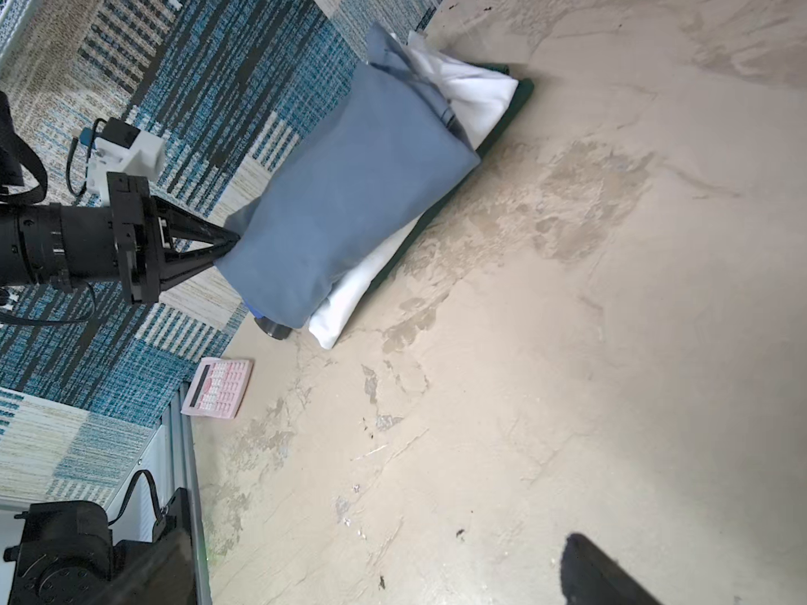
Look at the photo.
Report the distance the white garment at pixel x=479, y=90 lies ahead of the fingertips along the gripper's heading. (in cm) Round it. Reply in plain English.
Roughly 28 cm ahead of the tips.
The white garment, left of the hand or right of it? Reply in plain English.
Right, judging by the image.
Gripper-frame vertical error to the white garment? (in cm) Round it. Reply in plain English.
You need 11 cm up.
